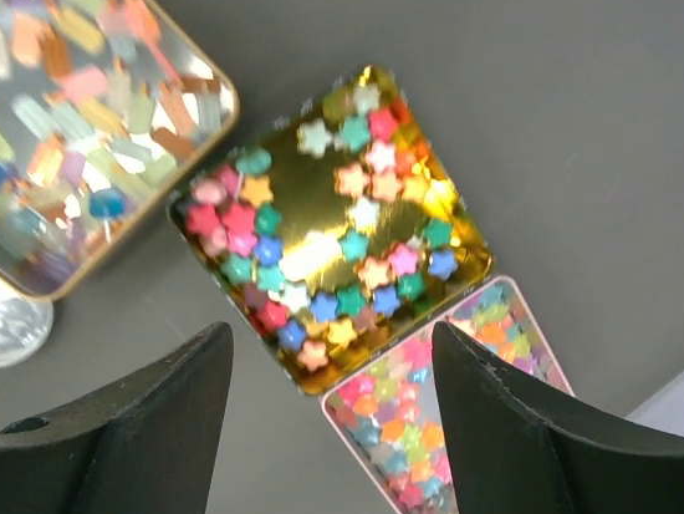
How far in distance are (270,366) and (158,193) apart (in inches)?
6.34

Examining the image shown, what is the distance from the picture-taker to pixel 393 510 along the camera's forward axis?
442 mm

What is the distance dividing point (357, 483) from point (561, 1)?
17.01 inches

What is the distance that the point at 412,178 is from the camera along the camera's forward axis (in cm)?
36.6

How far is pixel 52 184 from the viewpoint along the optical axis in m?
0.328

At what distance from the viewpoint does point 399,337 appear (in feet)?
1.160

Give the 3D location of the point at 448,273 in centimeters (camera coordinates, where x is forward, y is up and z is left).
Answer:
(38.4, -1.3, -8.4)

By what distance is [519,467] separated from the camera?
7.8cm

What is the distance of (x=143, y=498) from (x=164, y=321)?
305mm

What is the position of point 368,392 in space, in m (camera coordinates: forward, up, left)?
(0.401, -0.112, -0.022)

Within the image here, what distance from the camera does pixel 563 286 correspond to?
429 mm

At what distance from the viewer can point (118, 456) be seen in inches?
2.85

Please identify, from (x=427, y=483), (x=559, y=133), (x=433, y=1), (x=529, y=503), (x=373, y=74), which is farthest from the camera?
(x=427, y=483)

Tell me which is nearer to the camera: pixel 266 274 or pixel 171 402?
pixel 171 402

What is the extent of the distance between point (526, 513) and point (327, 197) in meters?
0.302

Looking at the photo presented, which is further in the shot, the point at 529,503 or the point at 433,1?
the point at 433,1

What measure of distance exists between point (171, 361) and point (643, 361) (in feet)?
1.605

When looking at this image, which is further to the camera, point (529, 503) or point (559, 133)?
point (559, 133)

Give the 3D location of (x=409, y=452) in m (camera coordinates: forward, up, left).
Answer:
(0.421, -0.171, -0.059)

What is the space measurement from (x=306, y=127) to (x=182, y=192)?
0.096m

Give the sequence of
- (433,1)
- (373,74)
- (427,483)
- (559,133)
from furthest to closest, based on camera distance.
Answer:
(427,483), (559,133), (433,1), (373,74)

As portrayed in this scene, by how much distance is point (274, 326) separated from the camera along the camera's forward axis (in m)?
0.368

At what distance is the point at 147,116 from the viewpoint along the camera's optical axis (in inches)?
13.05
